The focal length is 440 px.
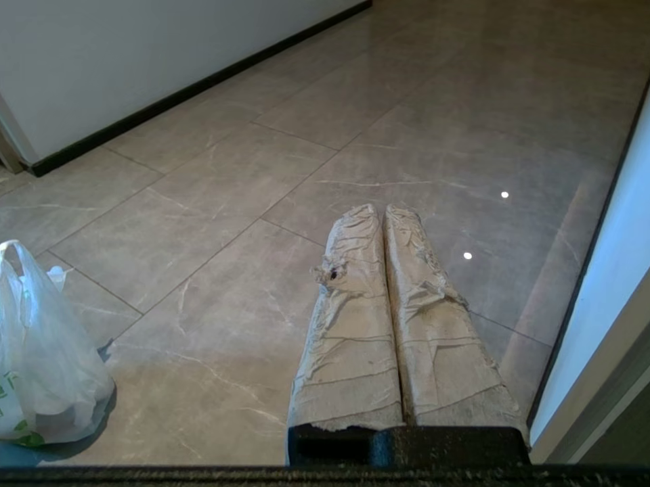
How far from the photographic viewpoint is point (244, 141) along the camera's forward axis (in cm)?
156.4

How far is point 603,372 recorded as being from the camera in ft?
0.989

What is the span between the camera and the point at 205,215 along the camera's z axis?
50.00 inches

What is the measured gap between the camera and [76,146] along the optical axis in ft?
5.048

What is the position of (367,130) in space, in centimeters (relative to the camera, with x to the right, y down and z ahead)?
(15.1, -41.2, 158.2)

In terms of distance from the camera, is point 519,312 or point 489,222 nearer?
point 519,312

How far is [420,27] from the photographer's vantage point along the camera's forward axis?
2.396m

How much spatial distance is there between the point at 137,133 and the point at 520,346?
1.477 m

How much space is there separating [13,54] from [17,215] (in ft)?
1.542

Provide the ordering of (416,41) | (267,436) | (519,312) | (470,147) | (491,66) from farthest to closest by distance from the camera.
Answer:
(416,41) > (491,66) > (470,147) > (519,312) > (267,436)

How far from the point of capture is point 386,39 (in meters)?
2.274

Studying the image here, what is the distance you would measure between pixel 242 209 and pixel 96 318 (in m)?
0.476

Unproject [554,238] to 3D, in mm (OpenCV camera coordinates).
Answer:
(609, -14, 1136)

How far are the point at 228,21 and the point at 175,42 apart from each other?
29.1 centimetres

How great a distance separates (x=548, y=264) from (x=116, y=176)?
1.321m

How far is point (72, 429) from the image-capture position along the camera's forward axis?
2.527 feet

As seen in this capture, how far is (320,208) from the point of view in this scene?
126.5 cm

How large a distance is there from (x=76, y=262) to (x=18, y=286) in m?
0.517

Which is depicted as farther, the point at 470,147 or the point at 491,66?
the point at 491,66

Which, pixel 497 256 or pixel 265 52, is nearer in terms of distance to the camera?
pixel 497 256

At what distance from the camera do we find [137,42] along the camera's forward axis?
1582 mm

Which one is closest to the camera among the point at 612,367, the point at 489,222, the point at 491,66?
the point at 612,367

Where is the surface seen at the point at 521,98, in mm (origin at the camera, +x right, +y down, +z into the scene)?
(790, -586, 1725)
